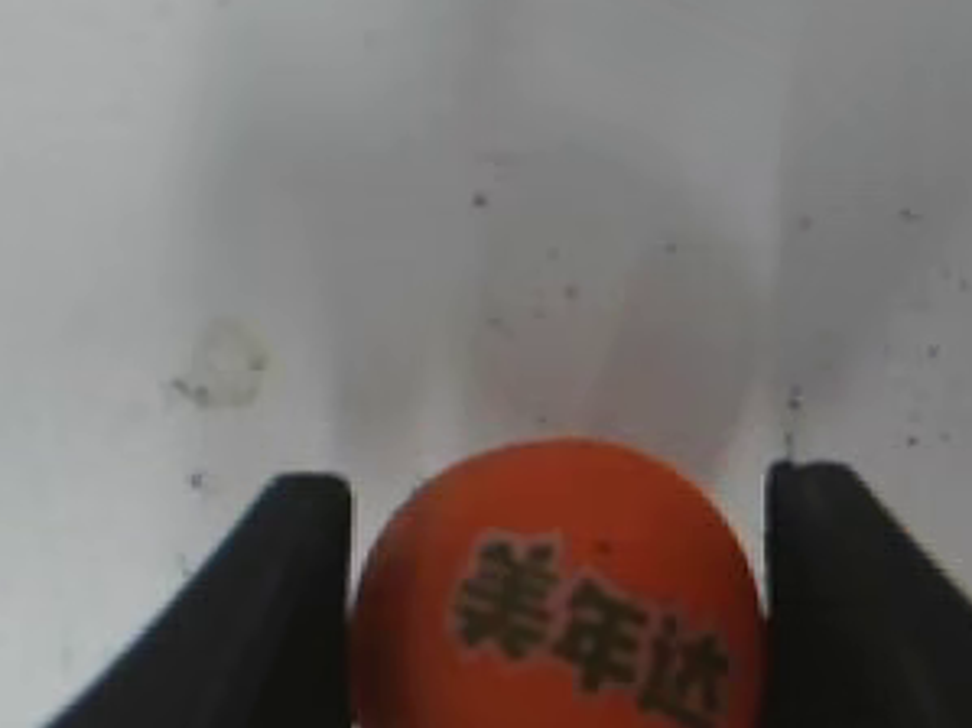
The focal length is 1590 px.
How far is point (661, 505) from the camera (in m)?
0.111
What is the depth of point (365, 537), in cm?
13.6
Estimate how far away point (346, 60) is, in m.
0.126
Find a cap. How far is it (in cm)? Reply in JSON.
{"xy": [564, 648], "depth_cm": 10.4}
